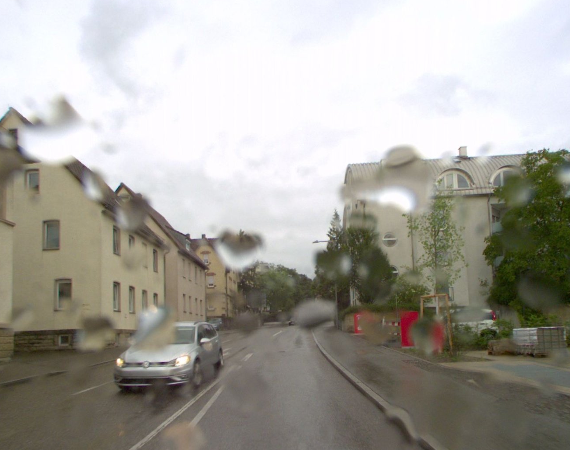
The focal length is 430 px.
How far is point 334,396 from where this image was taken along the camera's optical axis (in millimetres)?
7362

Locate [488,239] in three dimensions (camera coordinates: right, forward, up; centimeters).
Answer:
(1521, 3302, -123)

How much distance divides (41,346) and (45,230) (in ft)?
19.3

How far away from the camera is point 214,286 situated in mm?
56546

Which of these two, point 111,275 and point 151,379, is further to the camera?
point 111,275

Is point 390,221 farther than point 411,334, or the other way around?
point 390,221

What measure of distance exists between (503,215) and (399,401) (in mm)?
35723

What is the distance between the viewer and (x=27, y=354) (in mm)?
19845

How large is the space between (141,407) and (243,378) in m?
2.54

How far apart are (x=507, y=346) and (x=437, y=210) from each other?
481 centimetres

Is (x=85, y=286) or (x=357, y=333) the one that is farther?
(x=357, y=333)

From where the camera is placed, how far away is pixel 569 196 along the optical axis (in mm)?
29792

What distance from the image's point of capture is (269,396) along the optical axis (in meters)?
7.54

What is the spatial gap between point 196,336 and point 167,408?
2.72 meters

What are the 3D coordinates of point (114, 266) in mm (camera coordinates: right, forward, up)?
(-9220, 22565, -2225)

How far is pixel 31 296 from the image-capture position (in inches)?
820

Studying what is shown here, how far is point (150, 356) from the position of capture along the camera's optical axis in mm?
8550

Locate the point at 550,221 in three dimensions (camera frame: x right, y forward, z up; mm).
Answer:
(17509, 29429, 14)

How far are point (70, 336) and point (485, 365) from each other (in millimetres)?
18362

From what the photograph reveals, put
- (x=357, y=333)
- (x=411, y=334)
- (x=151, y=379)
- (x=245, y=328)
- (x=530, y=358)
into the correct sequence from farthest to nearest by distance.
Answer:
1. (x=245, y=328)
2. (x=357, y=333)
3. (x=411, y=334)
4. (x=530, y=358)
5. (x=151, y=379)

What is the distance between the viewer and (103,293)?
2093cm

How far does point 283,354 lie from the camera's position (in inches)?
624

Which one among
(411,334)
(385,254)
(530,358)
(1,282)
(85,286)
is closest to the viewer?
(530,358)
